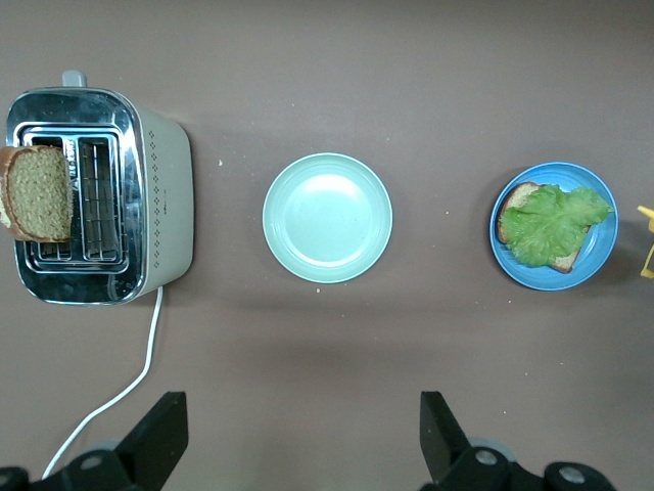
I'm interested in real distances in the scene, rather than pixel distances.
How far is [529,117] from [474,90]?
9.6cm

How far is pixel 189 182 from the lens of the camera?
59.7cm

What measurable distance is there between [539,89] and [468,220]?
0.226 m

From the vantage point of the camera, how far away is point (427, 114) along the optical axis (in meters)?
0.610

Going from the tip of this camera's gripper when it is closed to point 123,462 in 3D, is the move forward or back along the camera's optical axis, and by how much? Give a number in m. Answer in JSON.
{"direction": "back", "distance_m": 0.055}

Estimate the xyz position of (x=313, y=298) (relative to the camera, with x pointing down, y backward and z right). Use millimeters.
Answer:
(79, -645, -28)

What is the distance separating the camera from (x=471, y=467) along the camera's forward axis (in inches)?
3.93

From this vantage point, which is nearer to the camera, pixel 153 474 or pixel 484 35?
pixel 153 474

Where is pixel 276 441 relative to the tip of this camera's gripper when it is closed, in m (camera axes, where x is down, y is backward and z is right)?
(0.267, -0.512, -0.082)

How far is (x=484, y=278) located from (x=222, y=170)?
0.454 m

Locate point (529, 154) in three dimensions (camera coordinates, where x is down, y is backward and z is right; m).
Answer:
(-0.148, -0.616, 0.312)

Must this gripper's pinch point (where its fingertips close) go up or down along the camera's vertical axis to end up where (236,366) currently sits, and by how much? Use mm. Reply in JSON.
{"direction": "down", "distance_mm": 133}

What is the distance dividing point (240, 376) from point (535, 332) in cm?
49.6

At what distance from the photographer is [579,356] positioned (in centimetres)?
65.3

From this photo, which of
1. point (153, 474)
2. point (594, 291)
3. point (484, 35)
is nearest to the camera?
point (153, 474)

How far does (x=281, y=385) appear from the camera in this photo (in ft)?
2.177

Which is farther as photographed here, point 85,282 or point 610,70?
point 610,70

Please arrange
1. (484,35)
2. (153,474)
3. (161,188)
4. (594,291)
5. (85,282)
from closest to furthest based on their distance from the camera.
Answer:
(153,474) → (85,282) → (161,188) → (484,35) → (594,291)

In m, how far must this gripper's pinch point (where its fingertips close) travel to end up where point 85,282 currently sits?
0.404

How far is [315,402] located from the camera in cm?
66.7

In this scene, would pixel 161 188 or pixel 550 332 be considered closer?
pixel 161 188

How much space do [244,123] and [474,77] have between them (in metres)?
0.361

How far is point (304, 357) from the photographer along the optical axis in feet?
2.157

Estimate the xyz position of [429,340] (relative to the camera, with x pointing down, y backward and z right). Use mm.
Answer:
(149, -652, 164)

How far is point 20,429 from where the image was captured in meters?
0.674

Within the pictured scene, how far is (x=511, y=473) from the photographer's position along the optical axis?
0.099 m

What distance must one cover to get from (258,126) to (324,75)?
0.128 m
